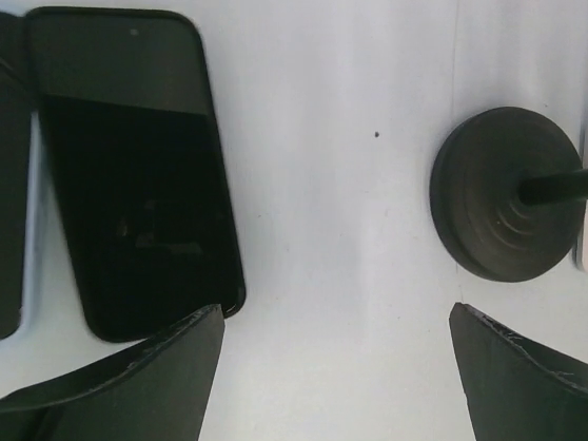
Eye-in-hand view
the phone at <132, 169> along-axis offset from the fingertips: 0.077m
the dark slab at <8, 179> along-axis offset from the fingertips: 0.058m
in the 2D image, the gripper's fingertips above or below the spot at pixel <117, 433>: above
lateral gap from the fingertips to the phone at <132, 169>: 0.099m to the left
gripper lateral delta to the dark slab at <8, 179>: 0.143m to the left
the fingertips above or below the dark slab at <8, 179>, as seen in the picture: below
